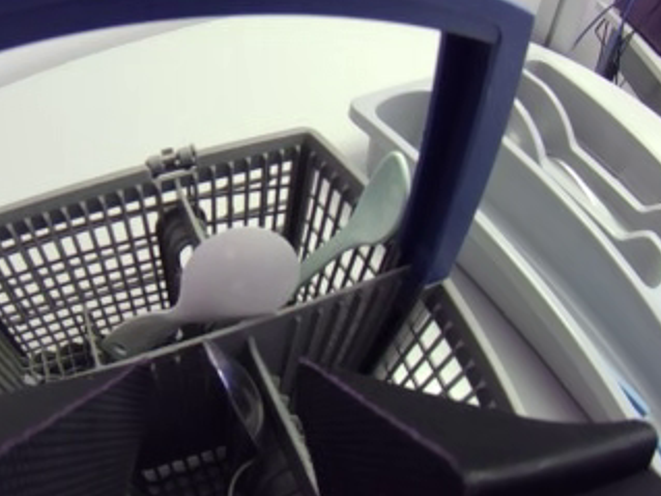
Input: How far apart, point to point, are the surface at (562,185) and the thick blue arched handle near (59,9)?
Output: 39.2 centimeters
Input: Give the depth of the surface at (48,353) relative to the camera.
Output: 18.6 centimeters
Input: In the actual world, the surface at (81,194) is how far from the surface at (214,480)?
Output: 13.7 centimeters
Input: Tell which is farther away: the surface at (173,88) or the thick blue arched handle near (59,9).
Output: the surface at (173,88)
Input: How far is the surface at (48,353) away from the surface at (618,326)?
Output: 34.9 centimeters
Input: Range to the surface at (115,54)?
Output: 42.9 centimeters
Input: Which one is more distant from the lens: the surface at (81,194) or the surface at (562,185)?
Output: the surface at (562,185)
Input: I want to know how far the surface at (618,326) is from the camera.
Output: 28.3 centimeters
